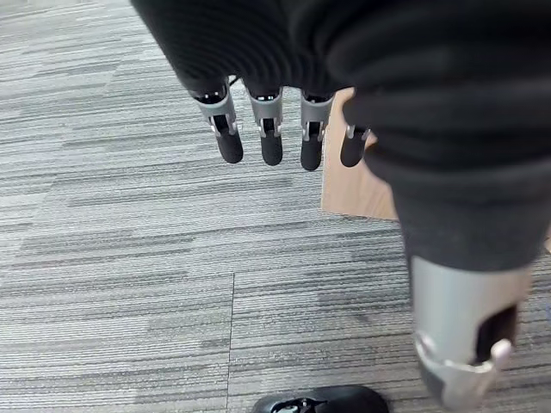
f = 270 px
Prompt: Is the spot at pixel (362, 247) nearer to the point the photo was taken from than the spot at pixel (512, 246)?
Response: no

Prompt: I'd like to know how much farther the spot at pixel (98, 211) is than the spot at pixel (134, 381) from where the camera is. [meters] Use a full sentence.
Response: The distance from the camera to the spot at pixel (98, 211) minus the distance to the spot at pixel (134, 381) comes out to 0.174 m.

Prompt: the depth at the spot at pixel (341, 261), in meters? Use a full sentence.
Response: Judging by eye, the spot at pixel (341, 261) is 0.462 m from the camera.

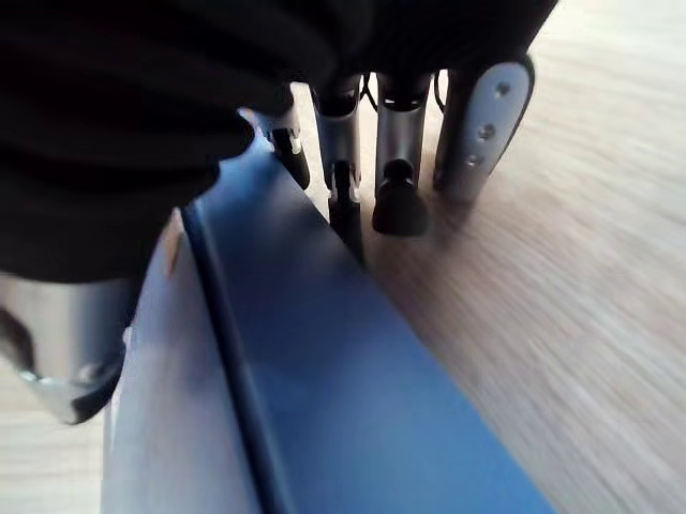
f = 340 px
Prompt: the depth at the spot at pixel (16, 38), in meters? Use a full sentence.
Response: Judging by eye, the spot at pixel (16, 38) is 0.047 m from the camera.

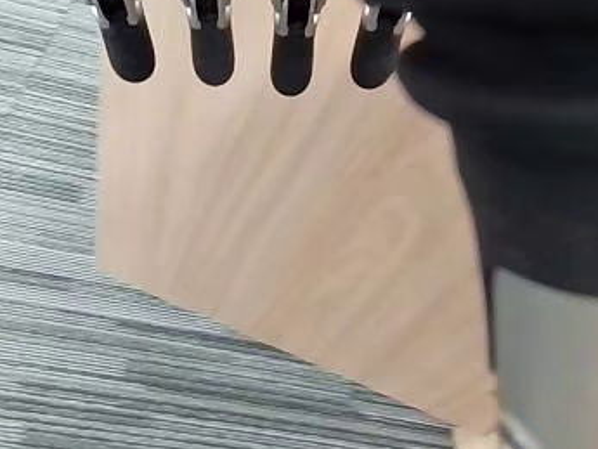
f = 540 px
Prompt: the depth at the spot at pixel (359, 309), in meters? Use a full sentence.
Response: Judging by eye, the spot at pixel (359, 309) is 0.431 m from the camera.

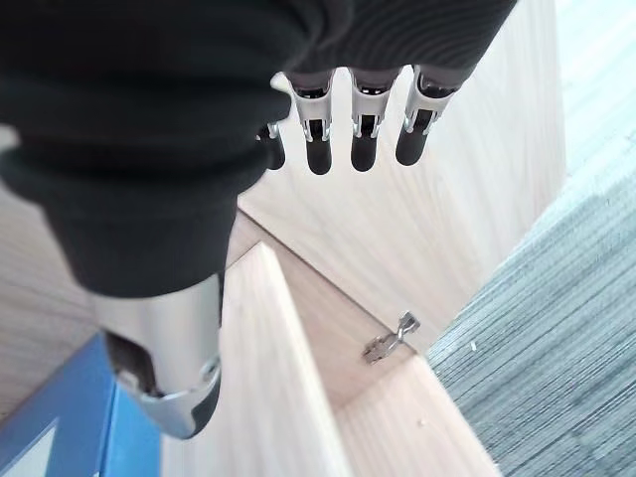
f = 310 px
Prompt: the depth at the spot at pixel (425, 199), in meters? Use a full sentence.
Response: Judging by eye, the spot at pixel (425, 199) is 0.396 m from the camera.

